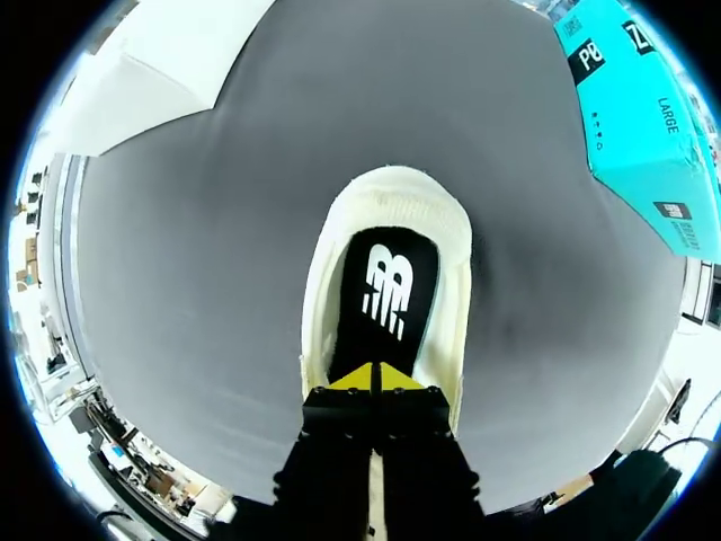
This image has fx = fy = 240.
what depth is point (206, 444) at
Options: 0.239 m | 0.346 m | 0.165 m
0.239 m
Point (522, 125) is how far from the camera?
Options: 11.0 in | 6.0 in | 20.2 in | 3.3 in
6.0 in
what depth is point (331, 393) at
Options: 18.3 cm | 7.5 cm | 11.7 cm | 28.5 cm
7.5 cm
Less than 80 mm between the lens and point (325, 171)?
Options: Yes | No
No
